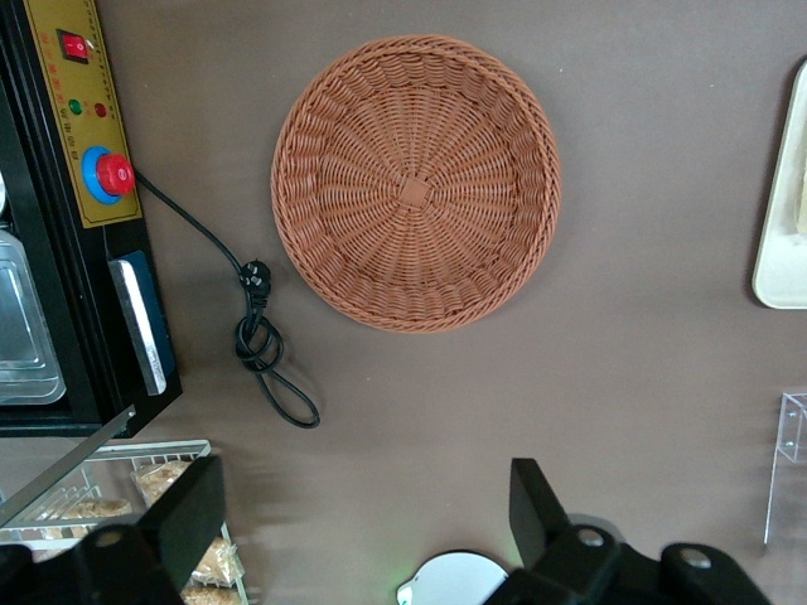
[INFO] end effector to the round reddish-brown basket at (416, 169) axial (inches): 15.2
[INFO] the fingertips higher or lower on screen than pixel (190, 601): higher
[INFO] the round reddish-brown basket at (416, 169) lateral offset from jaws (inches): right 1.0
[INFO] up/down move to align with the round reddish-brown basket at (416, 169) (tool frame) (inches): up 5.5
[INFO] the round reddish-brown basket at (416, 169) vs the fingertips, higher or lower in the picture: higher
